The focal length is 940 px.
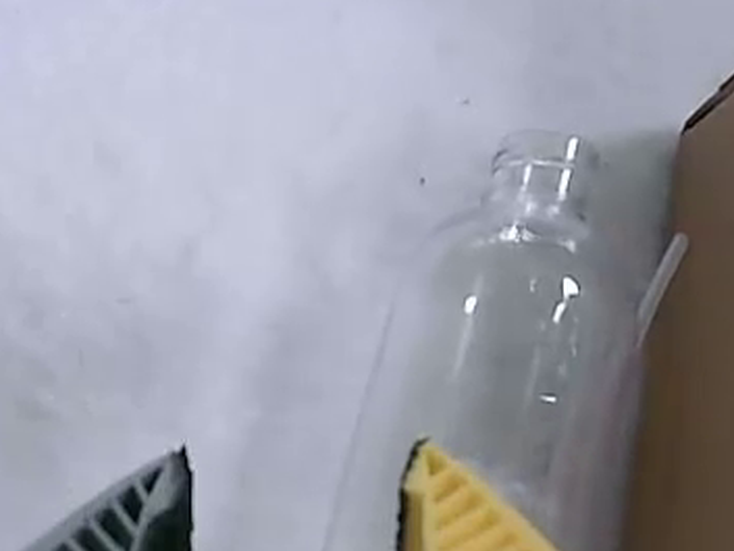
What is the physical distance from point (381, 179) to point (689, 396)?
0.072m

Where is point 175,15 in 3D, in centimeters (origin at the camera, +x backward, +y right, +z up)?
(-20.0, -4.0, 5.5)

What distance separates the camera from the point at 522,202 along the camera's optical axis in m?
0.200

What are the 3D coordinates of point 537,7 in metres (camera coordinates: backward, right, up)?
(-0.216, 0.037, 0.058)

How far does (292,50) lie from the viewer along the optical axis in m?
0.202

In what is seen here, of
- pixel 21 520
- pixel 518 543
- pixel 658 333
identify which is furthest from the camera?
pixel 658 333

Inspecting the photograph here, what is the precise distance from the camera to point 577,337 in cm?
19.4

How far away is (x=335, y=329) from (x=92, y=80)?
0.236 feet

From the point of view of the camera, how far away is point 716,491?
156 mm

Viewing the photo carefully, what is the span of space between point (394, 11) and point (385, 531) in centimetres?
11.0

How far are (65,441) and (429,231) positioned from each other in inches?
3.31

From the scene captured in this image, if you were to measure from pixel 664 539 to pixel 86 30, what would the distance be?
0.149m

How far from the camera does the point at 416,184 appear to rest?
19.9 centimetres

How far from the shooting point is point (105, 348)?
0.580ft

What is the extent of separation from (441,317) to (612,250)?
3.9 cm

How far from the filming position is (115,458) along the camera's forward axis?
171 mm

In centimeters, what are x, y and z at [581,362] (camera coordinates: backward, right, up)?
(-19.2, 4.2, -1.8)

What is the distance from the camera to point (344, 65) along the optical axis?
204 millimetres

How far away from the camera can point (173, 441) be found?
0.174 meters

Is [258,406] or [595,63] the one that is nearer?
[258,406]

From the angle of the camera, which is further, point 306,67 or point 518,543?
point 306,67

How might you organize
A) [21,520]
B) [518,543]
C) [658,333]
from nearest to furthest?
[518,543]
[21,520]
[658,333]
